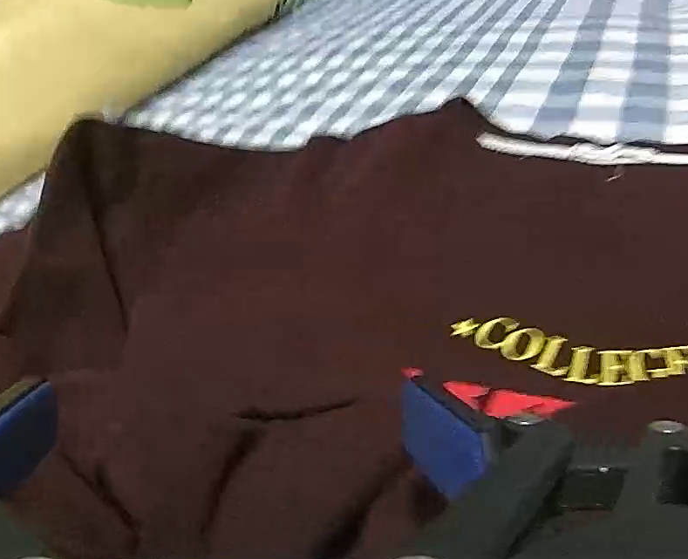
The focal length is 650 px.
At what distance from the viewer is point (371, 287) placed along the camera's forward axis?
299 mm

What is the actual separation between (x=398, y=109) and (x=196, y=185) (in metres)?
0.175

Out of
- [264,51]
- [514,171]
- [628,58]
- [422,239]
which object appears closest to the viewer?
[422,239]

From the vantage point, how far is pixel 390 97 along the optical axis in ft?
1.710

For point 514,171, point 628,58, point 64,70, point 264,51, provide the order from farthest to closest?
point 264,51 → point 64,70 → point 628,58 → point 514,171

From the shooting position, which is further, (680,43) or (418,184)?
(680,43)

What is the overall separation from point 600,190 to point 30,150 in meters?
0.466

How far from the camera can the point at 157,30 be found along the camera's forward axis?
2.186ft

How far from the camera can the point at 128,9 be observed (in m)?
0.649

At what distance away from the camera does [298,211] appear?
0.373m

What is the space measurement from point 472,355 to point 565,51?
39.4 cm

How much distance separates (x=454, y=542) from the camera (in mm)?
67

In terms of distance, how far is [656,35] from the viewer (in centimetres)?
53.0

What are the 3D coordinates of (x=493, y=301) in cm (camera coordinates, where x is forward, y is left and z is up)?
(27.5, -6.4, -1.0)

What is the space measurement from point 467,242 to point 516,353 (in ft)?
0.275

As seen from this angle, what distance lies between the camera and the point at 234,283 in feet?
1.039

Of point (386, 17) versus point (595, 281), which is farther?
point (386, 17)

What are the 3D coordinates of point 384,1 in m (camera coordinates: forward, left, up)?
(0.839, -0.066, 0.378)

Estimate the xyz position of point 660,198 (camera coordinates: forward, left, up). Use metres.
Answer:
(0.313, -0.168, 0.039)

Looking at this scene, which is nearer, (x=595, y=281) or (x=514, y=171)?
(x=595, y=281)

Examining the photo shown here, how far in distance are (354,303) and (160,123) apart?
38.4 cm

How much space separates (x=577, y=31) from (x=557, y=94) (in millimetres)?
167

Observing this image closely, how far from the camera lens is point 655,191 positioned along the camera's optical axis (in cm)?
32.0
